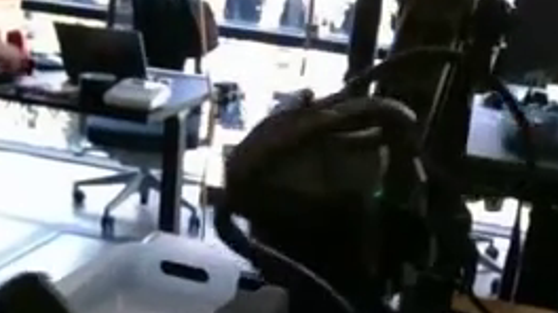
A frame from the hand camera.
From where the picture was taken, the spot at column 214, row 58 is about 3.47 meters away.
From the viewpoint of this photo, the spot at column 552, row 146 is 1.05 meters away.
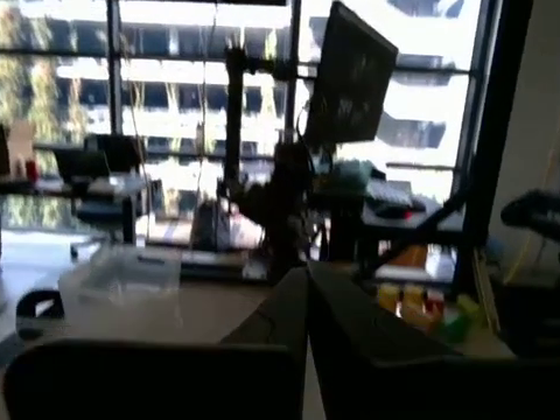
From where the picture was taken, the spot at column 264, row 91 is about 2.98 meters away.
From the viewpoint of this photo, the spot at column 145, row 50 is 3.22 meters away.
